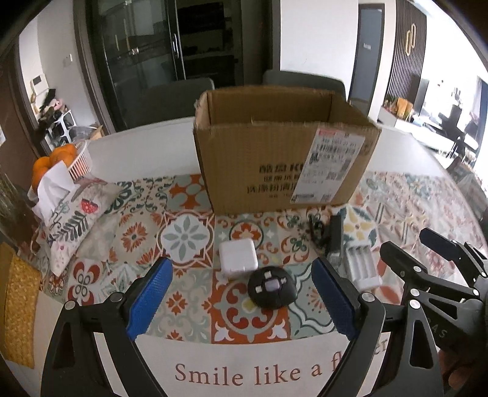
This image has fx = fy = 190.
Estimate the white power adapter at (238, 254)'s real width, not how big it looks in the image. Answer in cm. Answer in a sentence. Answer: The white power adapter at (238, 254) is approximately 4.4 centimetres in width.
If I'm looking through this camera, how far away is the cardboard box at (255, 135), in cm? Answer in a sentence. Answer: The depth of the cardboard box at (255, 135) is 18.6 centimetres.
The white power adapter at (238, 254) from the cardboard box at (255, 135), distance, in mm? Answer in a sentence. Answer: The distance of the white power adapter at (238, 254) from the cardboard box at (255, 135) is about 138 millimetres.
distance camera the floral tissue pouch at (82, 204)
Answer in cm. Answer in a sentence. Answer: The depth of the floral tissue pouch at (82, 204) is 25.7 centimetres.
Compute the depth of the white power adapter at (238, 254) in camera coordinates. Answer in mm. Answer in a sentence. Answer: In camera coordinates, the white power adapter at (238, 254) has a depth of 224 millimetres.
